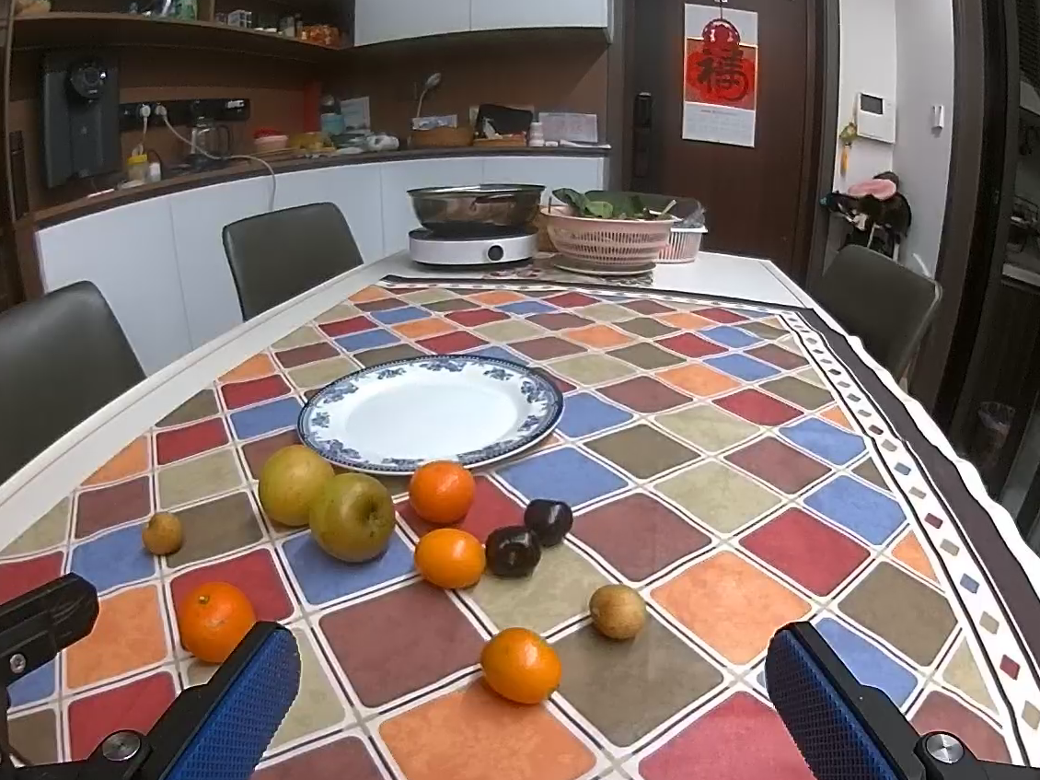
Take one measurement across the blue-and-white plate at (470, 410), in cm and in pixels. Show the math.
Real span ≈ 21.4 cm
Edge pixels: (299, 427), (561, 399)
Span in the image = √((561 − 299)² + (427 − 399)²) = 263 px
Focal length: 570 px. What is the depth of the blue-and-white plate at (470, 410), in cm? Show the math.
Depth = focal length × real span ÷ span in the image = 570 × 21.4 ÷ 263 = 46.4 cm
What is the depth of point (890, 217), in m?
1.728
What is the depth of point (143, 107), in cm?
115.3
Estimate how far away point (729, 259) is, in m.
1.201
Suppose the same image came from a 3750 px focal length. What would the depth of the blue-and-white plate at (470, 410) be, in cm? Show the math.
Depth = focal length × real span ÷ span in the image = 3750 × 21.4 ÷ 263 = 305.1 cm
